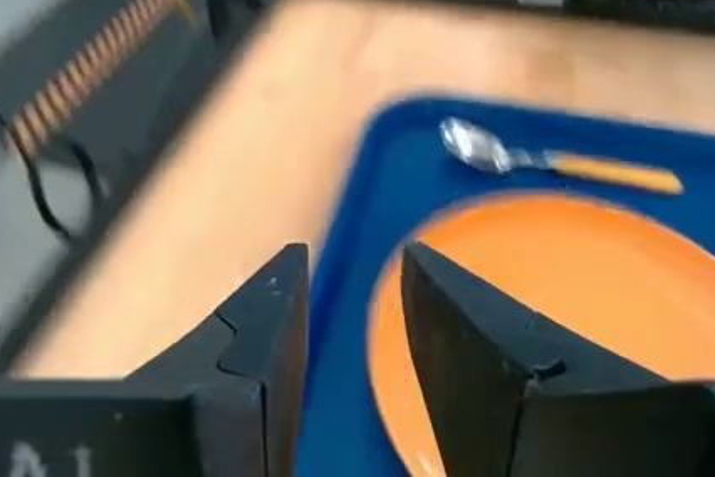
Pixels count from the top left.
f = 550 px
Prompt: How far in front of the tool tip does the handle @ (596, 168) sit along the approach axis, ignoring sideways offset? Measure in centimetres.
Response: The handle @ (596, 168) lies ahead of the gripper tips, along the gripper axis, by 33.8 centimetres.

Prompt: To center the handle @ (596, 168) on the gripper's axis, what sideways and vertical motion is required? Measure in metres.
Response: In the gripper's frame, pointing the fingers straight at the handle @ (596, 168) calls for a shift of 0.238 metres right and 0.092 metres down.

